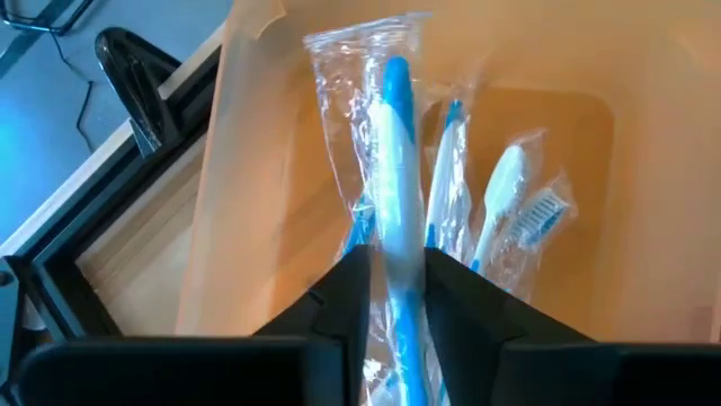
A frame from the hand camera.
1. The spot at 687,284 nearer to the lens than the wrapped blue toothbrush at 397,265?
No.
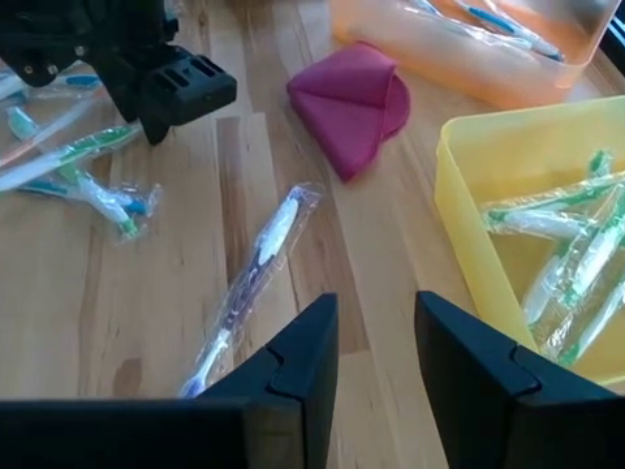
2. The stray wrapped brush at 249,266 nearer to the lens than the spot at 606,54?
Yes.
